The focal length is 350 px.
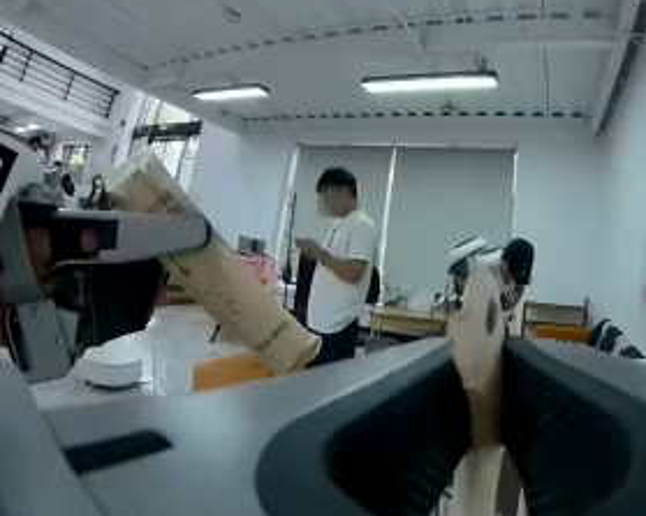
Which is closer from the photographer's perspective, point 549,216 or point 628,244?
point 628,244

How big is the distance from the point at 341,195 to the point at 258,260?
2958mm

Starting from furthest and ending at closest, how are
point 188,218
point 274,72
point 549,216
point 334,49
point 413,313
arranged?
1. point 413,313
2. point 274,72
3. point 549,216
4. point 334,49
5. point 188,218

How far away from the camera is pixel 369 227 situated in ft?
6.145

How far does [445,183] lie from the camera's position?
164.37 inches

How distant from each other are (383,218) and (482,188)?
1399 mm

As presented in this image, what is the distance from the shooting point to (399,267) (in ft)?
15.319

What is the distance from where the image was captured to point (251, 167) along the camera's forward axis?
5.840 meters

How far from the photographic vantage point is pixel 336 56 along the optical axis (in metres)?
2.901

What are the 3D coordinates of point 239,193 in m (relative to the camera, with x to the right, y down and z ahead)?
(-1.354, -0.984, 5.963)

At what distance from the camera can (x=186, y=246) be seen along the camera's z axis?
275 millimetres

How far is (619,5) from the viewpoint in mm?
1313

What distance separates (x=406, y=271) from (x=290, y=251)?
64.46 inches

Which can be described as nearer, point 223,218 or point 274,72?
point 274,72

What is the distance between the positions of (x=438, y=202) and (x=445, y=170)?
0.428 m

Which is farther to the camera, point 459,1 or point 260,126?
point 260,126

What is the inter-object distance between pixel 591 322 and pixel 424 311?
1.993 metres

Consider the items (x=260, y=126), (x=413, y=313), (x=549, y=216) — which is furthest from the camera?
(x=260, y=126)

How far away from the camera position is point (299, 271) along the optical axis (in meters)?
4.782

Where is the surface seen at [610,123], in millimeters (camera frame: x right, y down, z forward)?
(2944, -1333, 2648)

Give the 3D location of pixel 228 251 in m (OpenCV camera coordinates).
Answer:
(-0.073, -0.004, 0.294)

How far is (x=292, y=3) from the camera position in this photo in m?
2.542

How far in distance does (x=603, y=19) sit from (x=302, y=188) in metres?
4.400
